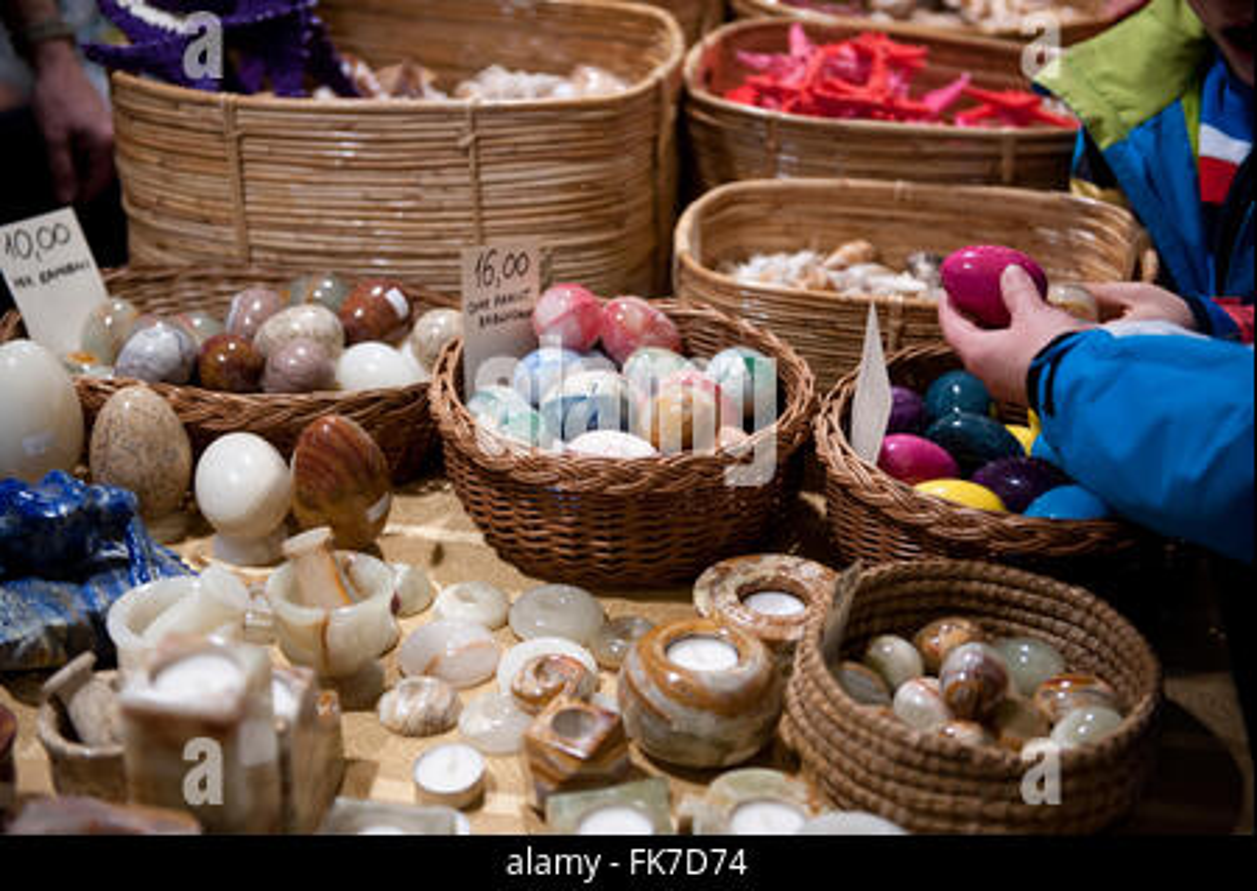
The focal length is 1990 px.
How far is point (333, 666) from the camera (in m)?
1.118
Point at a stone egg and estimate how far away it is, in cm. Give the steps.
Pixel: (342, 481)
Edges: (322, 417), (361, 548)
Size in the image = √((361 - 322)² + (548 - 417)²) = 137 px
True size ≈ 8.4 cm
Depth = focal length · true size / size in the image = 1990 · 8.4 / 137 = 122.0 cm
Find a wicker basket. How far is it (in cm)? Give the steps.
Pixel: (898, 236)
Edges: (674, 263), (1143, 236)
Size in the image = √((1143 - 674)² + (263 - 236)²) = 470 px
True size ≈ 36.4 cm
Depth = focal length · true size / size in the image = 1990 · 36.4 / 470 = 154.1 cm
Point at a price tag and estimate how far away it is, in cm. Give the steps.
Pixel: (872, 395)
Edges: (870, 462), (872, 308)
Size in the image = √((872 - 870)² + (462 - 308)²) = 154 px
True size ≈ 9.3 cm
Depth = focal length · true size / size in the image = 1990 · 9.3 / 154 = 120.2 cm
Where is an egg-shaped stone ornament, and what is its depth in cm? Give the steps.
Pixel: (143, 456)
Edges: (118, 392), (177, 537)
Size in the image = √((177 - 118)² + (537 - 392)²) = 157 px
True size ≈ 9.8 cm
Depth = focal length · true size / size in the image = 1990 · 9.8 / 157 = 124.2 cm
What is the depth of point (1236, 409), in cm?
99.4
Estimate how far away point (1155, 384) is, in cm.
103.8
